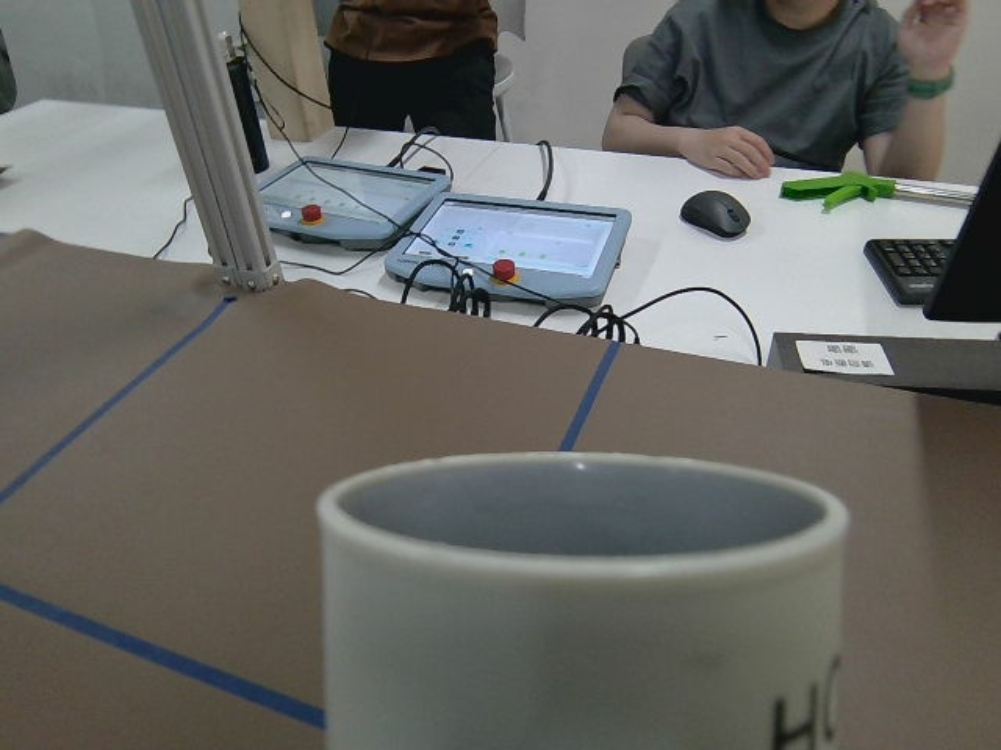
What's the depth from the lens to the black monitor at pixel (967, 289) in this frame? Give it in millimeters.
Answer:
593
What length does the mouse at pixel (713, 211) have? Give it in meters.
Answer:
0.094
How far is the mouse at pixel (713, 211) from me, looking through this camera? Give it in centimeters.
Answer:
103.6
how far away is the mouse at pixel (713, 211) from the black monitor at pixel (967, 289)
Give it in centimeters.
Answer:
47.9
